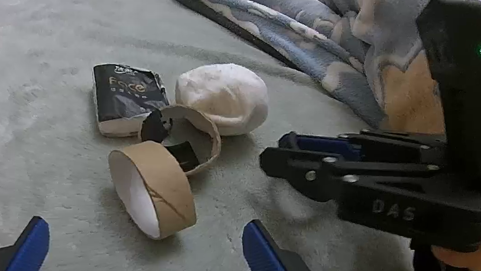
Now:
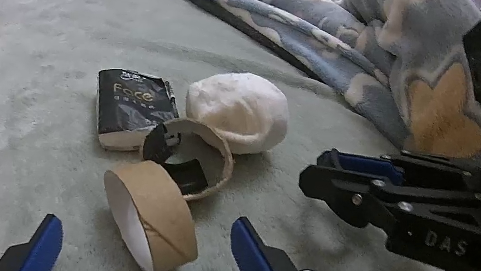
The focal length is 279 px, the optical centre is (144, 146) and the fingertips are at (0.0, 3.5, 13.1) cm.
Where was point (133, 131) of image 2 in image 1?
[130, 118]
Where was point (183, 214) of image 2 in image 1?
[182, 184]
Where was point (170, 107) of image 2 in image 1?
[161, 96]
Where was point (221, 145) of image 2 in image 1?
[210, 127]
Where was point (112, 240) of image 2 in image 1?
[118, 215]
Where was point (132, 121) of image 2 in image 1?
[129, 110]
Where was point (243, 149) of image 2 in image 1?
[229, 130]
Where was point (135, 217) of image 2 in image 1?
[140, 188]
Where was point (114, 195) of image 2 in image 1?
[118, 173]
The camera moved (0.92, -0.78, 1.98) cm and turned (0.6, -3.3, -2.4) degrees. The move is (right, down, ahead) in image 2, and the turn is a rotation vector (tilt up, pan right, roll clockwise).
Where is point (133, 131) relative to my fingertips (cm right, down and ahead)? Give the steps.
In image 1: (130, 118)
Lens distortion: small
With the camera's turn undone = (130, 118) rotated by (-0.6, 3.3, 2.4) degrees = (147, 121)
Disparity in x = 147 - 133 = 14 px
Pixels from centre = 147 - 144 = 3 px
Depth = (focal length * move right - pixels from centre * move ahead) / disparity = (279 * 0.92 - 3 * 1.98) / 14 = (256.68 - 5.94) / 14 = 250.74 / 14 = 17.9 cm
Right of the camera = (x - centre x) * depth / focal length = (133 - 144) * 17.9 / 279 = -0.7 cm
Down from the camera = (y - centre y) * depth / focal length = (131 - 146) * 17.9 / 279 = -1.0 cm
Offset = (right, down, depth) - fingertips = (-0.7, -1.0, 17.9) - (0.0, 3.5, 13.1) = (-0.7, -4.5, 4.8) cm
Between the fingers? no
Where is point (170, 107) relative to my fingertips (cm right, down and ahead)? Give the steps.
In image 1: (161, 96)
Lens distortion: small
With the camera's turn undone = (161, 96) rotated by (-0.6, 3.3, 2.4) degrees = (179, 100)
Disparity in x = 179 - 170 = 9 px, too small to triangulate
Depth by eye ≈ 19.6 cm
Right of the camera = (x - centre x) * depth / focal length = (170 - 144) * 19.6 / 279 = 1.8 cm
Down from the camera = (y - centre y) * depth / focal length = (107 - 146) * 19.6 / 279 = -2.7 cm
Offset = (right, down, depth) - fingertips = (1.8, -2.7, 19.6) - (0.0, 3.5, 13.1) = (1.8, -6.2, 6.5) cm
Between the fingers? no
